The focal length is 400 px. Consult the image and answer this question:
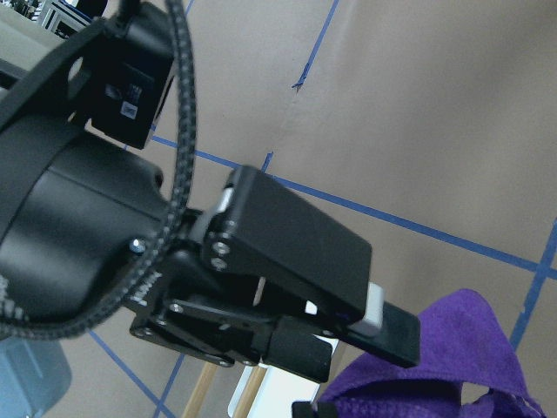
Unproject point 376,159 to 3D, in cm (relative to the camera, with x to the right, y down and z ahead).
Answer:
(13.2, -6.5, 54.9)

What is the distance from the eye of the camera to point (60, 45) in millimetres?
149

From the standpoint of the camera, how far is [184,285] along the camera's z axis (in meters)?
0.155

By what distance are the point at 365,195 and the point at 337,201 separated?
0.042m

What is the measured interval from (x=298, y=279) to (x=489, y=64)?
0.484 meters

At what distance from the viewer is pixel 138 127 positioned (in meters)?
0.200

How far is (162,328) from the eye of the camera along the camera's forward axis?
7.47 inches

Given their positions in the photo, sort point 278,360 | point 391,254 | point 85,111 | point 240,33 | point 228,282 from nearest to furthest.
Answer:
point 228,282
point 85,111
point 278,360
point 391,254
point 240,33

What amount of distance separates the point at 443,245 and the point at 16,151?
444mm

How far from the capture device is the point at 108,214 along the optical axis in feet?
0.440

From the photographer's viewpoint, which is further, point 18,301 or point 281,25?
point 281,25

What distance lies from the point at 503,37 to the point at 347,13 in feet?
0.811

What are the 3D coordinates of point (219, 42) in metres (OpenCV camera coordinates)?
(-0.121, -0.335, 0.816)

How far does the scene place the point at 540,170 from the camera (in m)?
0.435

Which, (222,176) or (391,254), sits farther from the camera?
(222,176)

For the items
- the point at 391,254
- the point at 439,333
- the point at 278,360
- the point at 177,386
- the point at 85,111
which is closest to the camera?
the point at 85,111

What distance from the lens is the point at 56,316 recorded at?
0.132 m

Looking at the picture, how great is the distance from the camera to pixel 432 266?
47.1cm

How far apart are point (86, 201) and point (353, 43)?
579mm

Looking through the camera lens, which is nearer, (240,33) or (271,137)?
(271,137)

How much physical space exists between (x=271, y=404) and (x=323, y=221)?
1.525 feet

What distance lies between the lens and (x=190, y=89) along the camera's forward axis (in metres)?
0.120

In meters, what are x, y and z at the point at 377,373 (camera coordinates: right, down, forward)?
(0.049, 0.083, 0.203)
